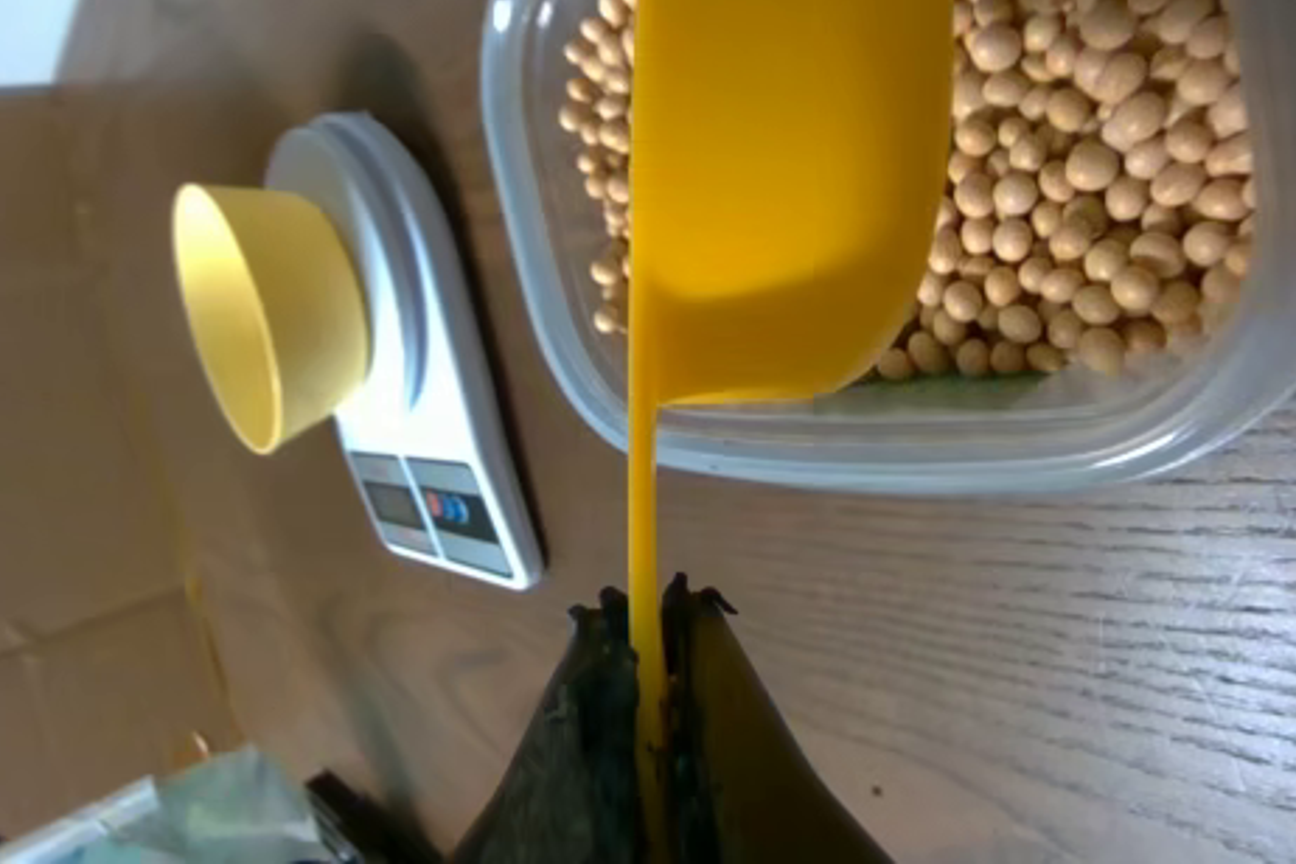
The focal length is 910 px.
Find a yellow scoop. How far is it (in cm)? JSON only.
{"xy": [792, 37], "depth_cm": 9.1}
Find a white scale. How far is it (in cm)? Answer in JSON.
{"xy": [419, 427], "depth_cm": 41.0}
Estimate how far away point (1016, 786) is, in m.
0.233
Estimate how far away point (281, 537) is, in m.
0.724
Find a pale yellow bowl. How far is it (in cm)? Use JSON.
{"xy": [270, 287], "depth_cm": 34.9}
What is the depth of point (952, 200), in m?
0.158
